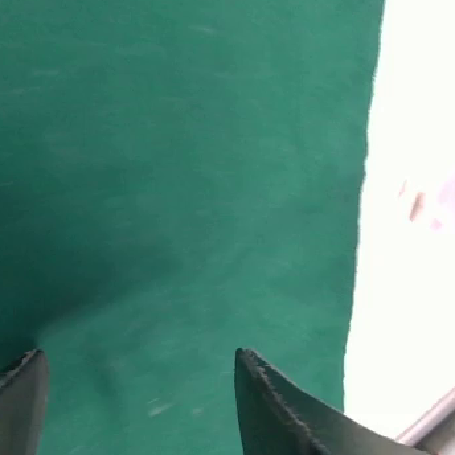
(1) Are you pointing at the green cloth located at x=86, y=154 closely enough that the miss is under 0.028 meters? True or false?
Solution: false
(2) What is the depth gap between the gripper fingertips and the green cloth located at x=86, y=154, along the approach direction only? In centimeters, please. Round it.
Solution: Only counting the approach direction, the green cloth located at x=86, y=154 is forward of the fingertip plane by 3 centimeters.
